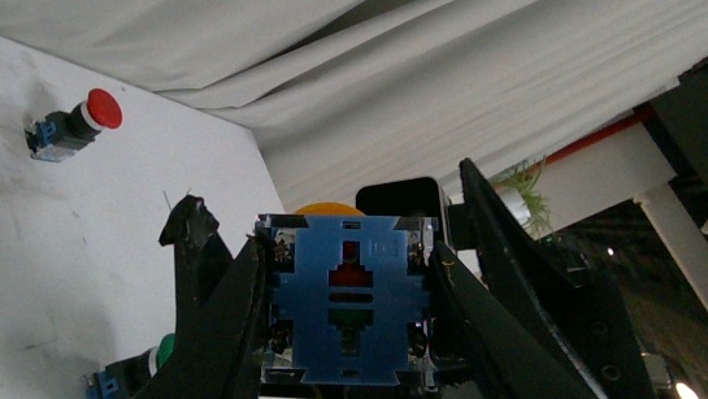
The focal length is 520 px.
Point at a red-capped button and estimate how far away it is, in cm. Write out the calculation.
Position in the image: (105, 111)
Opposite edges: (87, 108), (120, 108)
Apparent size = 120 − 87 = 33 px
Actual size ≈ 2.9 cm
Depth = focal length × actual size / apparent size = 520 × 2.9 / 33 = 45.7 cm
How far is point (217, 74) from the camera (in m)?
0.68
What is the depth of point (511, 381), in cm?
6.6
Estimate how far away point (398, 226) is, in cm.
9.2
